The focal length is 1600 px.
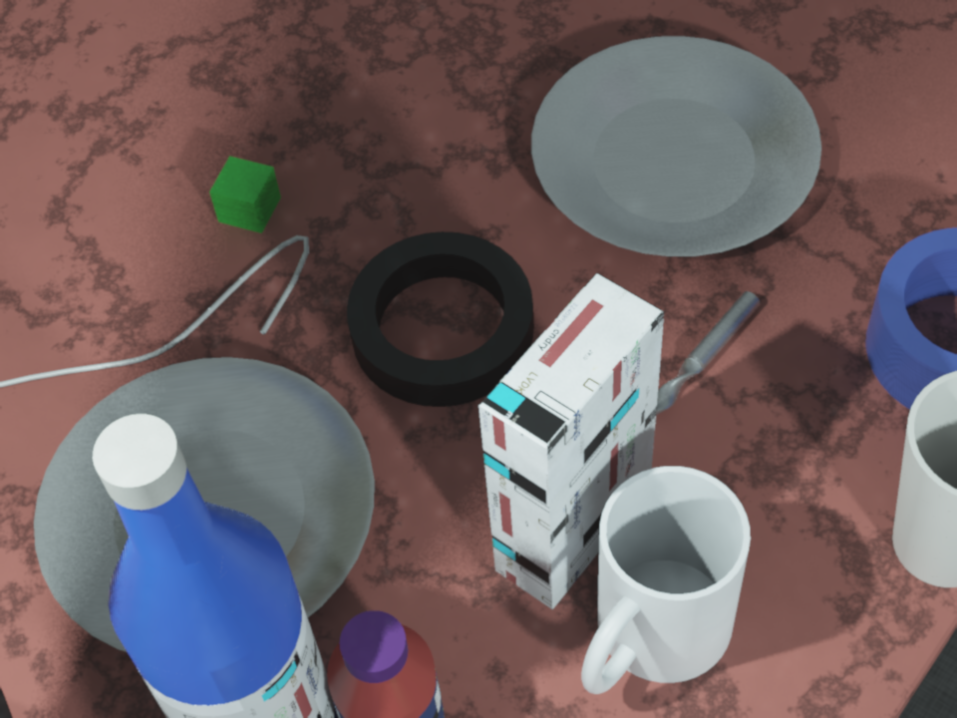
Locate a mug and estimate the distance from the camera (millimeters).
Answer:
[671,555], 856 millimeters

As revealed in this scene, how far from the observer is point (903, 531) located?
0.829 meters

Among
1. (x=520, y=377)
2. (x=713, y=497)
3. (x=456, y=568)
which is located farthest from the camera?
(x=456, y=568)

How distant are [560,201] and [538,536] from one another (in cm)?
26.4

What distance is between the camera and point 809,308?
950 mm

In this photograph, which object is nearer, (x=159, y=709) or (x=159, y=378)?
(x=159, y=709)

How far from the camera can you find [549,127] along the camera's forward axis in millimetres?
1014

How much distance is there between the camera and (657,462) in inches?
35.37

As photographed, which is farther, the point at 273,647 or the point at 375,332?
the point at 375,332

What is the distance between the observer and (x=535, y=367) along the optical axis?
0.731 m

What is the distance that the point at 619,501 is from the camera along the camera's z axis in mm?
779

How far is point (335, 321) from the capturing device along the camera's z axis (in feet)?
3.158

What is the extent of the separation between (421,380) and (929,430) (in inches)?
11.03

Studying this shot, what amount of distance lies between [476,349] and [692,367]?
0.411 ft

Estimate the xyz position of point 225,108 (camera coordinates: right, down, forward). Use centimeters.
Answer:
(-16.8, -16.7, 106.2)

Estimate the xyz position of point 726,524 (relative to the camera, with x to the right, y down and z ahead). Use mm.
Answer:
(123, 82, 791)

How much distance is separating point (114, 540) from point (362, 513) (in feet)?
0.460

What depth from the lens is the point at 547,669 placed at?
2.738 feet
